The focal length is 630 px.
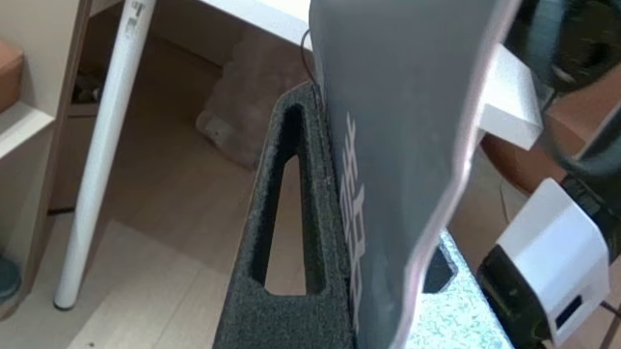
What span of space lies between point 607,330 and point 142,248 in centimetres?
127.3

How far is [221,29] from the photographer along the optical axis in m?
2.040

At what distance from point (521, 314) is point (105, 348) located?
82.1 centimetres

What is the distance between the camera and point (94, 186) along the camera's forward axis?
99.2 cm

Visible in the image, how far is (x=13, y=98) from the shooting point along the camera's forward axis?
2.844ft

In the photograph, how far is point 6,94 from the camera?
845 millimetres

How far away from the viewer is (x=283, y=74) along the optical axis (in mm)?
1611

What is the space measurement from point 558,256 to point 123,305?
90.5 centimetres

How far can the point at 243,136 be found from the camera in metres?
1.687

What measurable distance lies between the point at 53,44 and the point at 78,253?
1.289 ft

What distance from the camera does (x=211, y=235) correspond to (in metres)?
1.474

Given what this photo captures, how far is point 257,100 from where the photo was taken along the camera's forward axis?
5.409ft

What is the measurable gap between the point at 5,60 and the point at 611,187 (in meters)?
0.733

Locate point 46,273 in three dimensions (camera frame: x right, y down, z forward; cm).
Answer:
(-50.9, 19.0, 119.6)

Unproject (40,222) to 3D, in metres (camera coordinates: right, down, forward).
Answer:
(-0.456, 0.080, 1.043)

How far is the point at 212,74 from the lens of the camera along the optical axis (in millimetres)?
2034

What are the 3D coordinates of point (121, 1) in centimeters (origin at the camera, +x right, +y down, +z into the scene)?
(-28.6, -26.2, 92.1)

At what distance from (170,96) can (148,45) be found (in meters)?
0.276
